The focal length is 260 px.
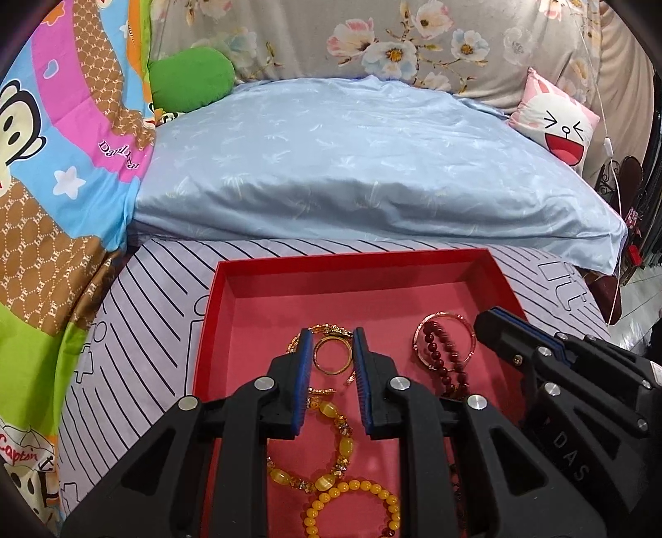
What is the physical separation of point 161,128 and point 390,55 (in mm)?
852

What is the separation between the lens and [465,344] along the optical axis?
0.635 ft

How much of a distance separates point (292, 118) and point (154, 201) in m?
0.334

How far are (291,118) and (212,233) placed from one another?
31.8 cm

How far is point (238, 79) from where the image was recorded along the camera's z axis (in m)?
0.761

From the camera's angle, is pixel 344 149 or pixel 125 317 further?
pixel 344 149

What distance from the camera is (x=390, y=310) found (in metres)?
0.218

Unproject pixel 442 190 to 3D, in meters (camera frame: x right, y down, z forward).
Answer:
(0.150, -0.106, 0.309)

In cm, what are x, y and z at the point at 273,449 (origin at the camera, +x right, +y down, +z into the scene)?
(-4.0, 12.4, 14.0)

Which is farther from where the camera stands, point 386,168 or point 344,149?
point 344,149

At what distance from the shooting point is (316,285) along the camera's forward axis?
0.716 feet

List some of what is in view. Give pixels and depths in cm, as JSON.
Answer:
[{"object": "striped bed sheet", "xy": [136, 343], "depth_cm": 18.5}]

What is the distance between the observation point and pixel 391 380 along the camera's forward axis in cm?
7.7

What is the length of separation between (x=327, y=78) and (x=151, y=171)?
0.816 m

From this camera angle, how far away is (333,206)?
320 millimetres

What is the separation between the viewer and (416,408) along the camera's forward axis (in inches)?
2.51

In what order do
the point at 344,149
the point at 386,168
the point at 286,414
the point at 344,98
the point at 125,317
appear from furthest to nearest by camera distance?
the point at 344,98 > the point at 344,149 > the point at 386,168 > the point at 125,317 > the point at 286,414

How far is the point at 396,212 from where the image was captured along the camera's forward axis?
0.326 meters
